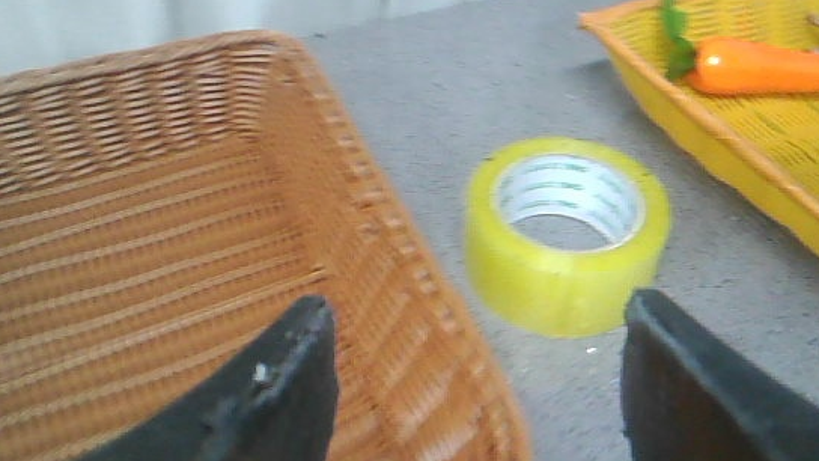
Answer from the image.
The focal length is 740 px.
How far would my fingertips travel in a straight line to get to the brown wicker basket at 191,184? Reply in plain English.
From the fingertips, the distance to the brown wicker basket at 191,184 comes to 14.4 inches.
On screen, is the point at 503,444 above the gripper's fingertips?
No.
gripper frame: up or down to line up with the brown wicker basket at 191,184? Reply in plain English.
In the tool frame, pointing straight at the brown wicker basket at 191,184 requires the gripper to move down.
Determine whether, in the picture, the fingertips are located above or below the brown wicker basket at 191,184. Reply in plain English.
The fingertips appear below the brown wicker basket at 191,184 in the picture.
